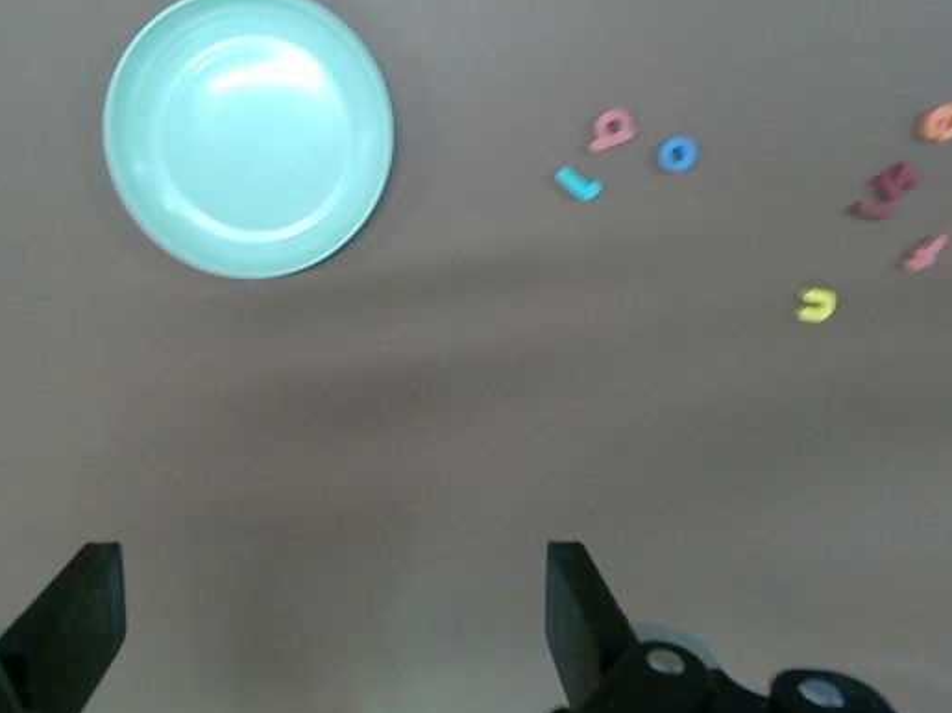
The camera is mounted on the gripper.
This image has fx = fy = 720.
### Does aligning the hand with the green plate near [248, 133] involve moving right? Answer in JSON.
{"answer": false}

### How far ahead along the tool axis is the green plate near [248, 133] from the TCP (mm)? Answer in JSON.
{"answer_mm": 360}

